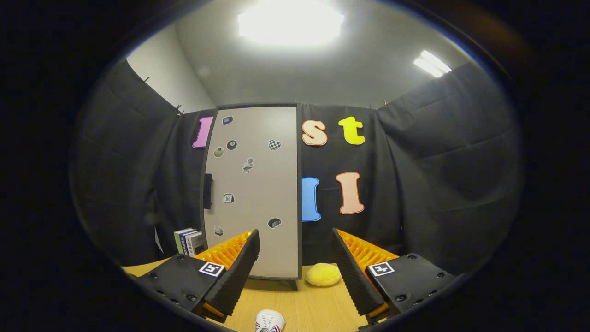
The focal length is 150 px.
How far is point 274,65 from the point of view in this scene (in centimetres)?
172.5

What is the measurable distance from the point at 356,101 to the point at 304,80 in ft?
3.474

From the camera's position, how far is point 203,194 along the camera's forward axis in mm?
462

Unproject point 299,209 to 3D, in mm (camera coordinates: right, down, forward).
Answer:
(0, 141, 487)

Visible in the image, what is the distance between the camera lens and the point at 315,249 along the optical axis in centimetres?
87.3

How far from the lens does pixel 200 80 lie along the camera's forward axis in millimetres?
1747

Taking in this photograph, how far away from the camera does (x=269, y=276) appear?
41.5cm

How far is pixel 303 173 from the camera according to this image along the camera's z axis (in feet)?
3.305

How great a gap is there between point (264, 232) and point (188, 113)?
1394 mm

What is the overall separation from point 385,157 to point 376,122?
0.339 m

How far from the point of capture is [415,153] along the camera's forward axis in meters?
0.811

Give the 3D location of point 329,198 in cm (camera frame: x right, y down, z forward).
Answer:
(20.3, 20.6, 97.7)

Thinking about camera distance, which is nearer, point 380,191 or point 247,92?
point 380,191

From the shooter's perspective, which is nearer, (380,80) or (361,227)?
(361,227)

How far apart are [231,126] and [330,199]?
0.775 metres

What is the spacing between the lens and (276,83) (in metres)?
2.120

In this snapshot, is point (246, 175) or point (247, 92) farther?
point (247, 92)

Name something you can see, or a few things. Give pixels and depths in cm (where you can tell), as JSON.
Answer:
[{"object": "wooden table", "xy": [314, 306]}, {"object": "white shoe", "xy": [269, 321]}, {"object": "shoe cabinet", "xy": [252, 193], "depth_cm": 49.1}, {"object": "dark handle", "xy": [208, 191], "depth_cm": 46.5}, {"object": "yellow plush toy", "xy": [323, 274], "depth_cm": 45.0}]
